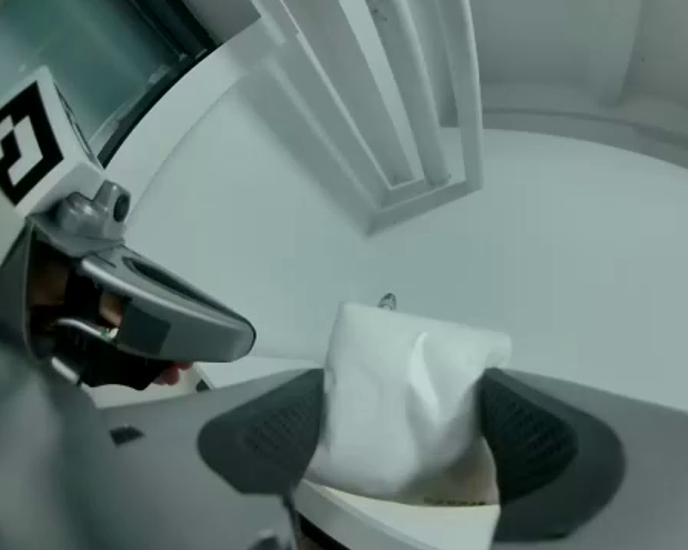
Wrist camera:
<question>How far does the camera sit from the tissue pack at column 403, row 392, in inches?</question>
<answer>3.4 inches</answer>
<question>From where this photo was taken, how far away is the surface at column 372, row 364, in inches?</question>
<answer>3.9 inches</answer>
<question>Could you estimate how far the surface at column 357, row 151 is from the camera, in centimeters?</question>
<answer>107.2 centimeters</answer>
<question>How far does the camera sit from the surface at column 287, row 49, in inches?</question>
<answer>25.2 inches</answer>
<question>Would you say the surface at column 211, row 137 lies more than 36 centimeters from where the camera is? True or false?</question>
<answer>true</answer>
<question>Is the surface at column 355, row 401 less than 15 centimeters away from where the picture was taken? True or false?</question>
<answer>true</answer>
